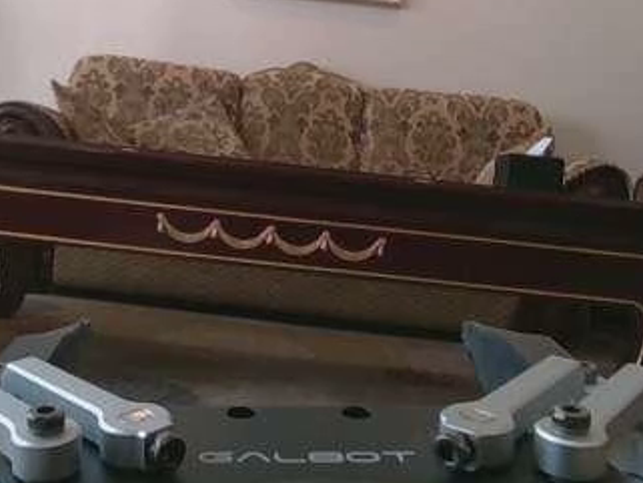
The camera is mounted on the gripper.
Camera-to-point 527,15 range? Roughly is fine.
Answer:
In this image, the depth of point 527,15 is roughly 3.7 metres.
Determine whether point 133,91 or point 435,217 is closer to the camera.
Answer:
Between point 133,91 and point 435,217, the one closer to the camera is point 435,217.
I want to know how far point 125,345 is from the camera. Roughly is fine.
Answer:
The z-distance from the camera to point 125,345 is 2.1 metres.
